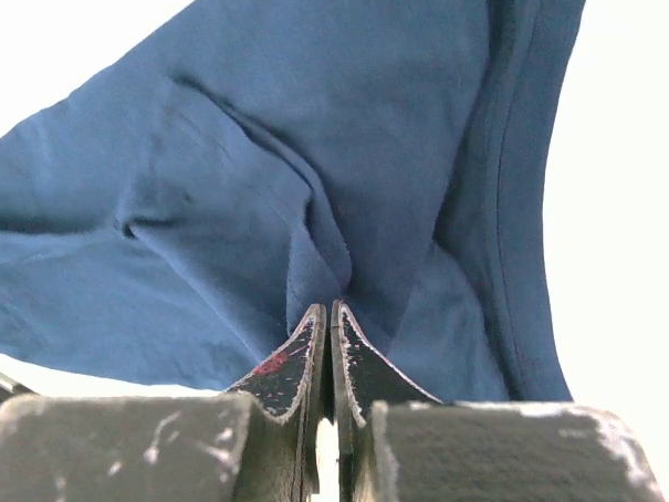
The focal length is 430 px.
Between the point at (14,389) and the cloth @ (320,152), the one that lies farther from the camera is the point at (14,389).
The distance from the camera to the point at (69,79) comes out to 26.1 cm.
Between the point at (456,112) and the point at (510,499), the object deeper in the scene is the point at (456,112).
